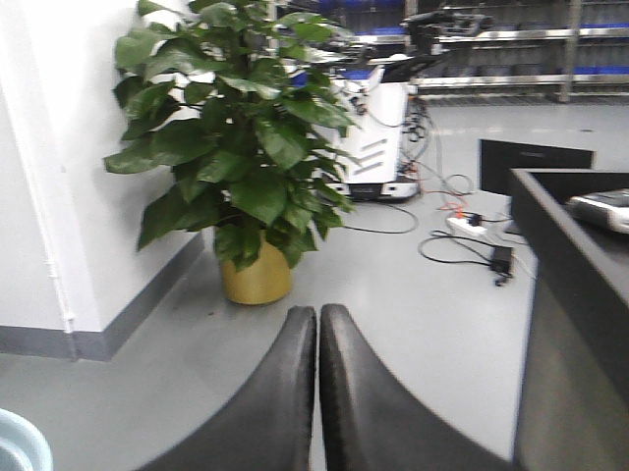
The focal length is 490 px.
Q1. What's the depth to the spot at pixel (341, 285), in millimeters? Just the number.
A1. 2115

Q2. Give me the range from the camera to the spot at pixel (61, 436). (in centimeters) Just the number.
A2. 133.9

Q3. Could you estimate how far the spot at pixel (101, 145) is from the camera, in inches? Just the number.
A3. 62.7

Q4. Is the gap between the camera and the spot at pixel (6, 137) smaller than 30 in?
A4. no

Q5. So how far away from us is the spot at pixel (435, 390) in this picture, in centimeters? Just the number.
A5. 149.0

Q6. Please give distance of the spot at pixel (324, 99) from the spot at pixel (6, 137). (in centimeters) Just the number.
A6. 97.4

